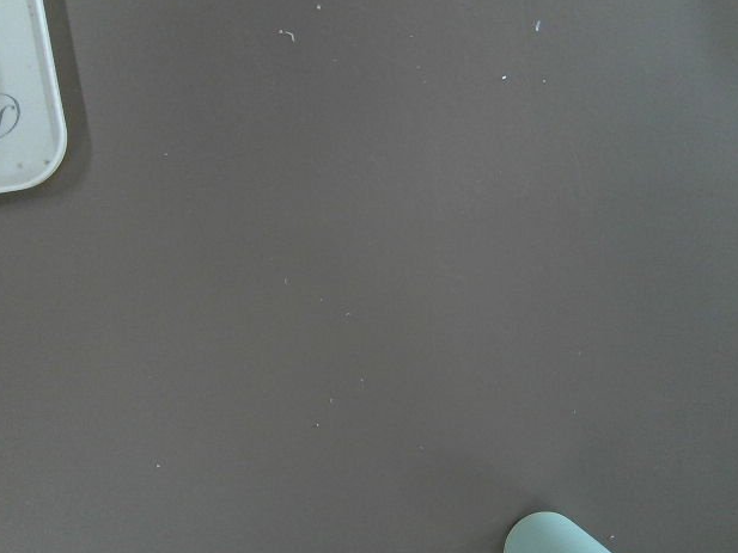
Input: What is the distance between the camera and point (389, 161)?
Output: 37.2 cm
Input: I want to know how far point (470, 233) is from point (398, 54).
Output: 12.8 cm
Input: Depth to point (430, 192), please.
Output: 37.5 cm
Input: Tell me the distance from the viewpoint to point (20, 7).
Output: 34.0 cm
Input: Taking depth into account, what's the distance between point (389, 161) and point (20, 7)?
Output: 24.6 cm
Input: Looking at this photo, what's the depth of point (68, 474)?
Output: 36.6 cm
